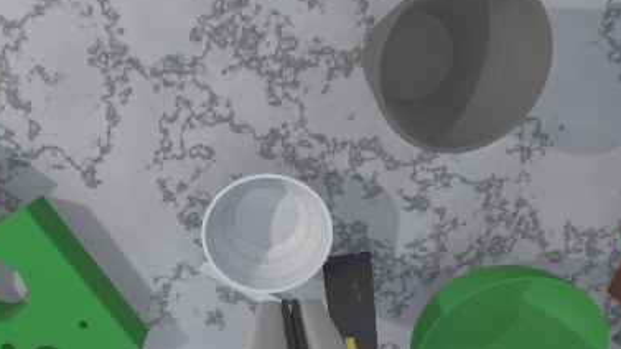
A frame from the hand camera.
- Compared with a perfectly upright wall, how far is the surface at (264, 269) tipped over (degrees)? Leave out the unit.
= 31
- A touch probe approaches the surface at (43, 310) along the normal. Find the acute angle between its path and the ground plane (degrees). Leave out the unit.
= 90
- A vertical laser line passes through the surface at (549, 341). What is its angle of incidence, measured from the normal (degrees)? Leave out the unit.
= 51
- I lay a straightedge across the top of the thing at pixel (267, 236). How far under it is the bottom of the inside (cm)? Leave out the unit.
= 3.0
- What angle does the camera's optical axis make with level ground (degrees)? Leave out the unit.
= 71
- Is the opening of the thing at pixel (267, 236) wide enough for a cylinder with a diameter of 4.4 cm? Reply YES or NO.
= YES
